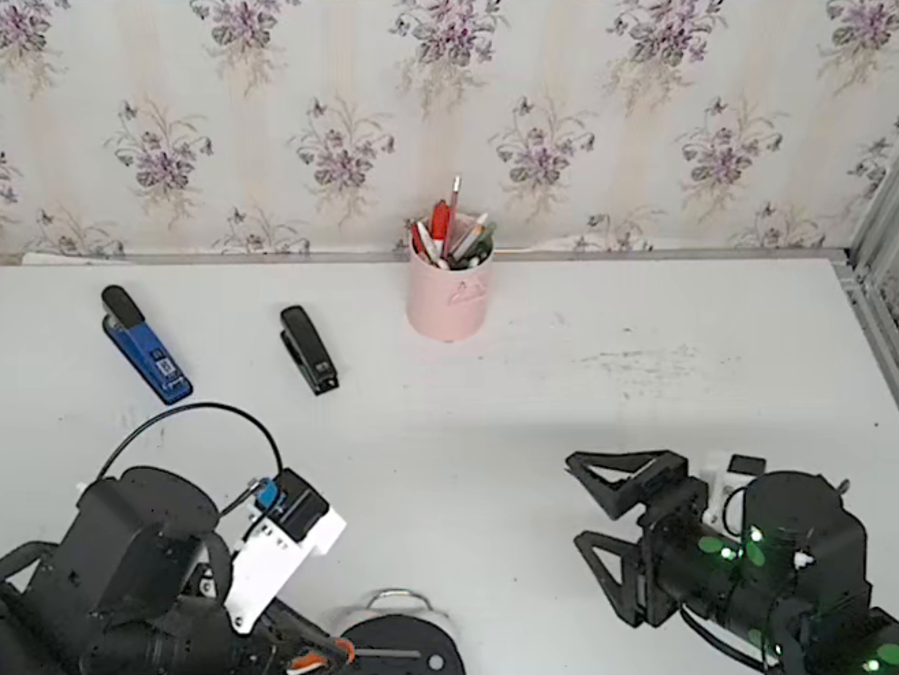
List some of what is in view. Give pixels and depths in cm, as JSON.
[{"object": "pink pen cup", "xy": [448, 284], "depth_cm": 108.5}, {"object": "red pen in cup", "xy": [441, 212], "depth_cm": 109.1}, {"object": "blue black stapler", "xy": [155, 362], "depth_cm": 108.2}]
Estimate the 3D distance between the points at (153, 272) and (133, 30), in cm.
30.2
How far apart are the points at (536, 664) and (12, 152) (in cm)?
79.5
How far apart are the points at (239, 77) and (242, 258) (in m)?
0.253
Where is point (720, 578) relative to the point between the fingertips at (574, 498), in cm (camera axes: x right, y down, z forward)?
7.1, 3.6, -12.3
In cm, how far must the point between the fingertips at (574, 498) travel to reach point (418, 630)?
20.2
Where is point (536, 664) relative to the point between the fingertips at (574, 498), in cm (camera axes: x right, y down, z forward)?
-0.9, 17.0, 12.2
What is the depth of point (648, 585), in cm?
70.8
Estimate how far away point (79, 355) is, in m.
1.131
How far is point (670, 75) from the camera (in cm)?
109.9
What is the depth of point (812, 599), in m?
0.594
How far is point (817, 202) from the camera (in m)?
1.228
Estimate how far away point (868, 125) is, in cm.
113.7
